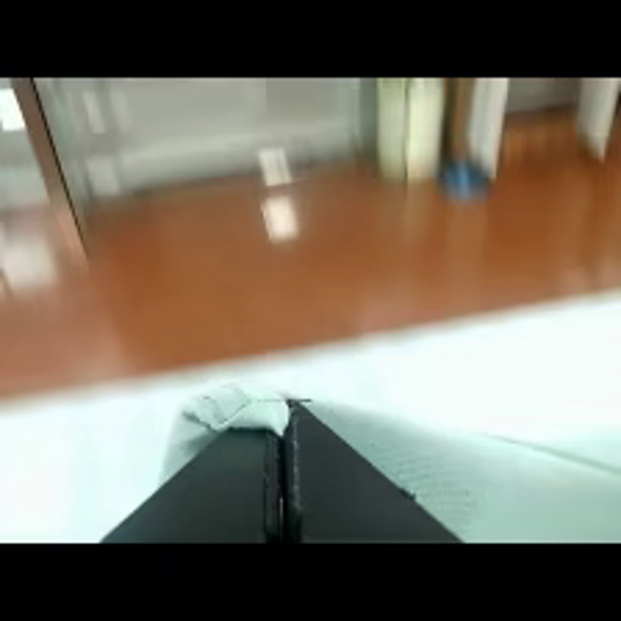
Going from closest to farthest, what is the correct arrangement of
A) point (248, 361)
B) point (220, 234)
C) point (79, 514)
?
point (79, 514), point (248, 361), point (220, 234)

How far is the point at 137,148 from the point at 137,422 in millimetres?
694

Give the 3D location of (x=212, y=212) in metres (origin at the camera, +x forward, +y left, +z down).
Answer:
(1.283, 0.149, -0.210)

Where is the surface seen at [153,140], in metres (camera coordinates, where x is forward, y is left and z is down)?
(1.347, 0.274, -0.367)

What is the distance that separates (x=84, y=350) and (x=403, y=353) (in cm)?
47.2

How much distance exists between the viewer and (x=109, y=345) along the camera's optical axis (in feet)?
3.29

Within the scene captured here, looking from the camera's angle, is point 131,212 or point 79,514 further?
point 131,212

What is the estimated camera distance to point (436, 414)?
85.8 centimetres

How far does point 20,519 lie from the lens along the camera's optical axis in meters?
0.75

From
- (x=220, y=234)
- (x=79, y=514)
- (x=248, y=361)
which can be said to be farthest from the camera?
(x=220, y=234)

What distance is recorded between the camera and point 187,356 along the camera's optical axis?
97.4 cm

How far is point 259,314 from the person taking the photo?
103.7 cm

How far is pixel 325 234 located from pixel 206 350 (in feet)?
1.14

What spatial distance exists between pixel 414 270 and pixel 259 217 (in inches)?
12.70

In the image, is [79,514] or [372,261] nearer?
[79,514]

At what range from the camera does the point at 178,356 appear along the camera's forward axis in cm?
97.5

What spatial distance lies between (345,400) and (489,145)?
74.1cm

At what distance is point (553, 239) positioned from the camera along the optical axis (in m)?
1.15

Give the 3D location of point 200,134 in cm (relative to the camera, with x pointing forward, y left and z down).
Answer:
(136.9, 18.1, -38.5)

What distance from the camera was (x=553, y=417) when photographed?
84.3 cm

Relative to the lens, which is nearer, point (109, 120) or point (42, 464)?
point (42, 464)

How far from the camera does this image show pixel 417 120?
1.35m

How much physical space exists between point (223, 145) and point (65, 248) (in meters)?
0.40
